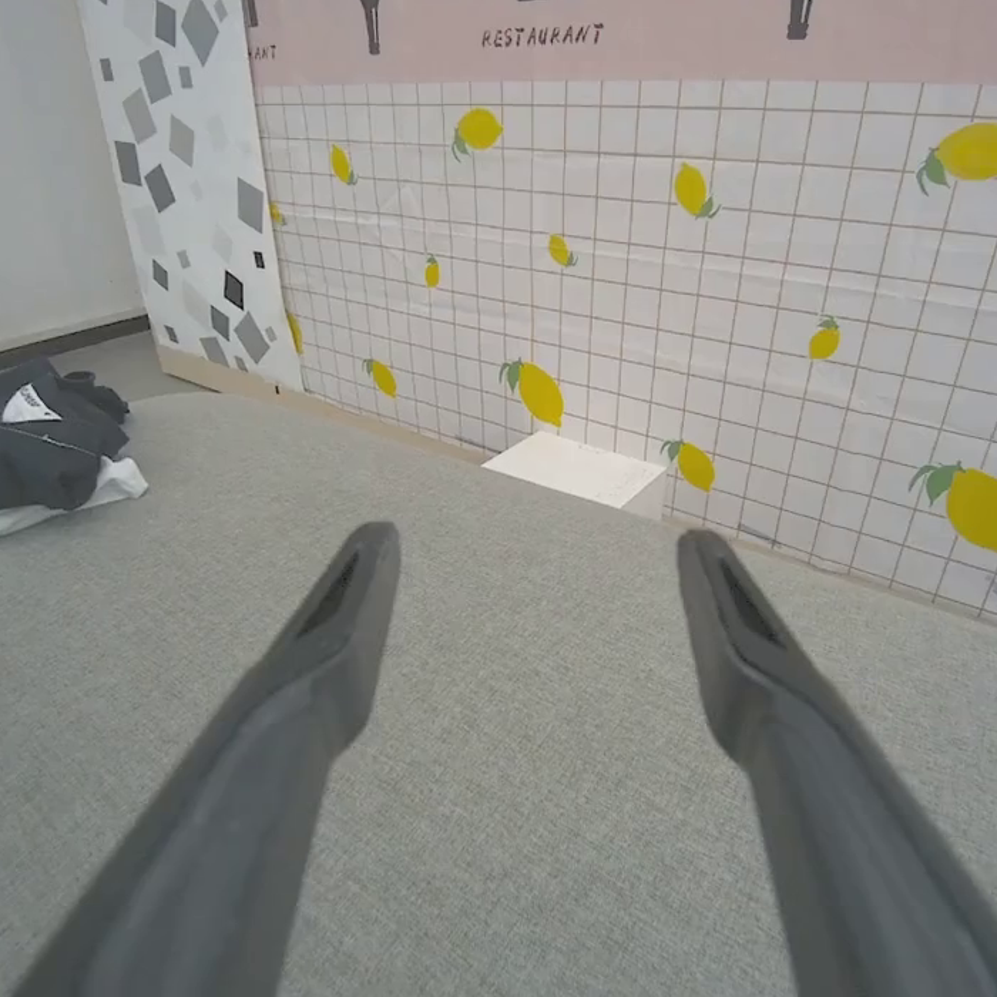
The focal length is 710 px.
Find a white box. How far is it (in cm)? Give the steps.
Location: (610, 479)
Endpoints: (510, 448), (664, 495)
Size in the image = sqrt((664 - 510)^2 + (495 - 448)^2) = 161 px
Actual size: about 22.2 cm
Distance from the camera = focal length * actual size / size in the image = 710 * 22.2 / 161 = 97.9 cm
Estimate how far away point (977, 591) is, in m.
0.760
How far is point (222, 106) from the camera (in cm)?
116.5
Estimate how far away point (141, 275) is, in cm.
152.5
